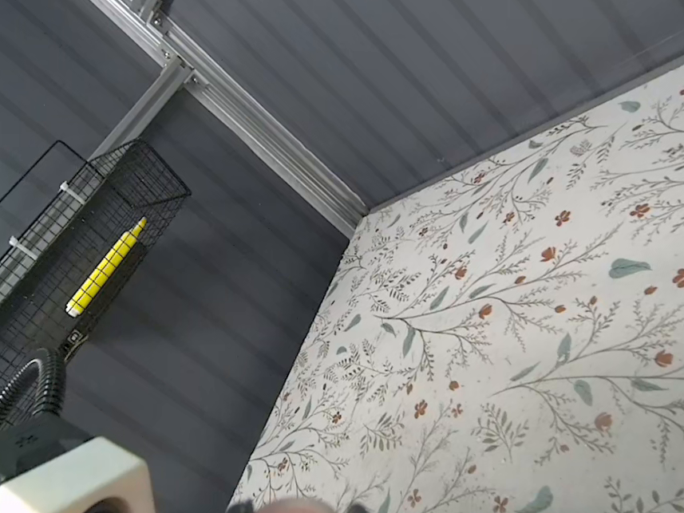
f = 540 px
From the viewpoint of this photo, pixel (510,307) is 19.6 in away.
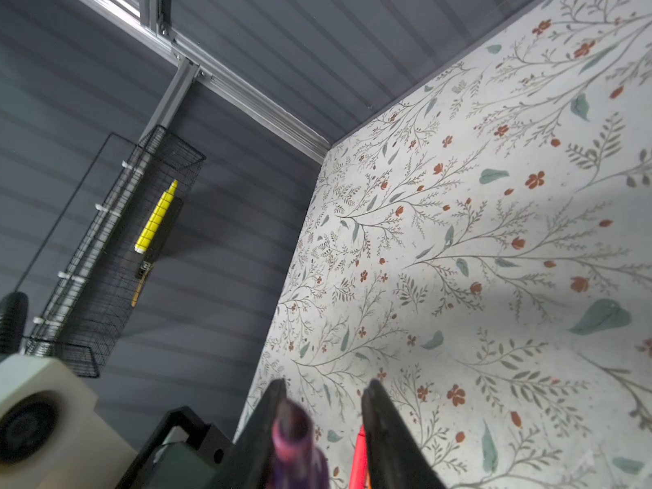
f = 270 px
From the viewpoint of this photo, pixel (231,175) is 26.2 in away.
